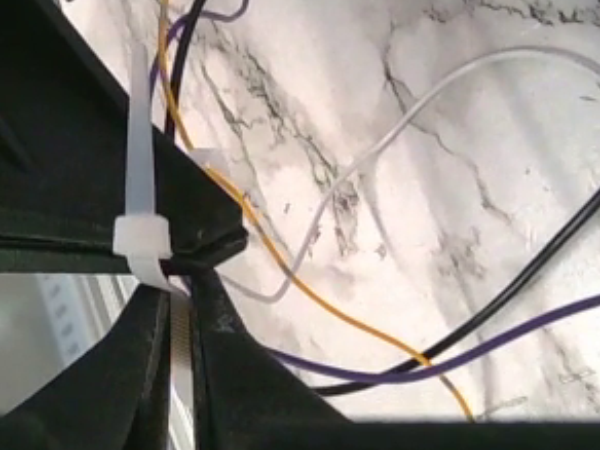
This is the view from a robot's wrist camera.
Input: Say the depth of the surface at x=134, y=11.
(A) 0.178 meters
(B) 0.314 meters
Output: (B) 0.314 meters
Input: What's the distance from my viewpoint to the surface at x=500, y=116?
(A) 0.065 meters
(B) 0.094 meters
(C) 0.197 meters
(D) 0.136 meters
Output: (C) 0.197 meters
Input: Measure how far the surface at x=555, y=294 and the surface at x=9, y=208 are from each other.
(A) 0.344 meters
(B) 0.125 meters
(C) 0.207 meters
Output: (B) 0.125 meters
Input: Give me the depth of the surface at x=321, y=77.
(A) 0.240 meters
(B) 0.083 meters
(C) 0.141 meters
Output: (A) 0.240 meters
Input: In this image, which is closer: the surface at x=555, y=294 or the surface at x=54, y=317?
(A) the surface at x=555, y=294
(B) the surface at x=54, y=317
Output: (A) the surface at x=555, y=294
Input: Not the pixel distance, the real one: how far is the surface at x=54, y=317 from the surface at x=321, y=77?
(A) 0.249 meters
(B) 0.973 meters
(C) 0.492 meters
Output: (A) 0.249 meters
